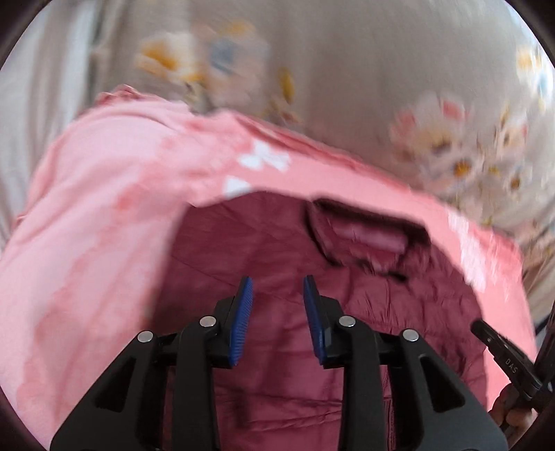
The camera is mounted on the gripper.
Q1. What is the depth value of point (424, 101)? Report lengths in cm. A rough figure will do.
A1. 28 centimeters.

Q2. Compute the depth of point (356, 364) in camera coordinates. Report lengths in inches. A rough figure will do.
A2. 2 inches.

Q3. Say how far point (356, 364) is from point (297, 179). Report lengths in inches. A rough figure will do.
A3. 14 inches.

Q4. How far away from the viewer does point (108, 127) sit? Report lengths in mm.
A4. 259 millimeters.

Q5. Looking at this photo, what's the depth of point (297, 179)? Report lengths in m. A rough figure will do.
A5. 0.39 meters.

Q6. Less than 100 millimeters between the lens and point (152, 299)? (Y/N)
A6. N.

